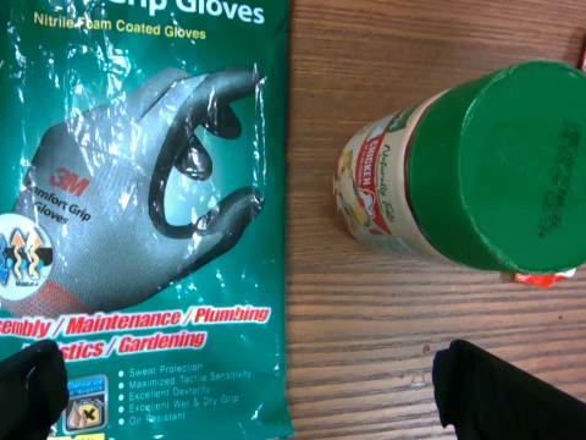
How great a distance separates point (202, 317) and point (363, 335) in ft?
0.281

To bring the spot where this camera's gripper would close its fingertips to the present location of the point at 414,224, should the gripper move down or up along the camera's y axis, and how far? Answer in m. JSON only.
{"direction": "up", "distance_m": 0.032}

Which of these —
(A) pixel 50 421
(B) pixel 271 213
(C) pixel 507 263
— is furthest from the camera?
(B) pixel 271 213

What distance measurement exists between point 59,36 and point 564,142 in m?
0.179

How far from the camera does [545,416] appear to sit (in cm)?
6.8

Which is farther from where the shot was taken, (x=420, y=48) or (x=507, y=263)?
(x=420, y=48)

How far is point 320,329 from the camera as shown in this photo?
0.639ft

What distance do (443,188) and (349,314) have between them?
0.096m

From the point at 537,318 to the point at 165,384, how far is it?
0.684 ft

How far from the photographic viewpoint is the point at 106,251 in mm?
148

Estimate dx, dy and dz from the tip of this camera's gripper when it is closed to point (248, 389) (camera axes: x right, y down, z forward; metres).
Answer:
(-0.009, 0.038, 0.073)

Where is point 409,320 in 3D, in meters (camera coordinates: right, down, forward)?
(0.060, 0.052, 0.211)

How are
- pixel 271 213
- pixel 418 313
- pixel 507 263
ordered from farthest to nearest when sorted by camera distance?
pixel 418 313 → pixel 271 213 → pixel 507 263

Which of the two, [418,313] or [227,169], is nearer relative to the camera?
[227,169]

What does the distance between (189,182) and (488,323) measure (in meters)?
0.179

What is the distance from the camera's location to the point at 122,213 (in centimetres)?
15.0

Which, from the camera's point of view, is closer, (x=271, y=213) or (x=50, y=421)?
(x=50, y=421)

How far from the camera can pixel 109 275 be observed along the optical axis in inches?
5.81

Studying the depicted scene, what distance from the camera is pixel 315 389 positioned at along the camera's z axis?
0.637ft

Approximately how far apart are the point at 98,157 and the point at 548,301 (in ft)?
0.825

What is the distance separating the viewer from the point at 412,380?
21.2cm

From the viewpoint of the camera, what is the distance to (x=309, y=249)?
0.193 meters

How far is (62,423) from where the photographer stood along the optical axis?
0.456 feet

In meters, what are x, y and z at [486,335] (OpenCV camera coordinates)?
(0.106, 0.063, 0.227)

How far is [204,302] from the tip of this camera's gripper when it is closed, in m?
0.071

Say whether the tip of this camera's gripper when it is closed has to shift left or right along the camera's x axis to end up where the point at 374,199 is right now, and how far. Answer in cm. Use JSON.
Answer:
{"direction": "right", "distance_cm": 4.1}

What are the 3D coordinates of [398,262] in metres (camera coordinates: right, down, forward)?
(0.053, 0.022, 0.209)
